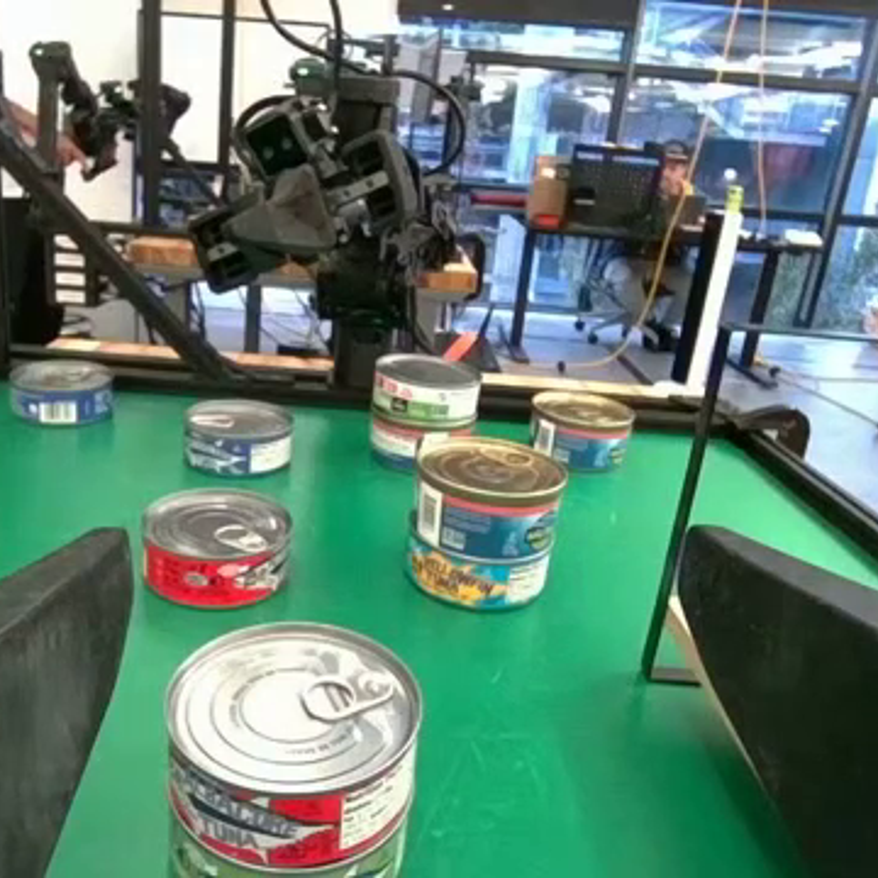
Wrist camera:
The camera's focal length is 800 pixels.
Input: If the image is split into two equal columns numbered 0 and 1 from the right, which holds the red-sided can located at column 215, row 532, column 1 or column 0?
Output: Column 1.
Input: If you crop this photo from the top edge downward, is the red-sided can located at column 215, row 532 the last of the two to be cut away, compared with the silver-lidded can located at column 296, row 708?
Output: No.
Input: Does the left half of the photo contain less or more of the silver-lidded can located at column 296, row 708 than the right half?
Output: More.
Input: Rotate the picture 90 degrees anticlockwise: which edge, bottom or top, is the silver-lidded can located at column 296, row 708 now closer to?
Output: Bottom.
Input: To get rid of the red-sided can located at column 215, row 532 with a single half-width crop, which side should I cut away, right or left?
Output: Left.
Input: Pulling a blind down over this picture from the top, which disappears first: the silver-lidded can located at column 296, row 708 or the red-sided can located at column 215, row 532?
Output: The red-sided can.
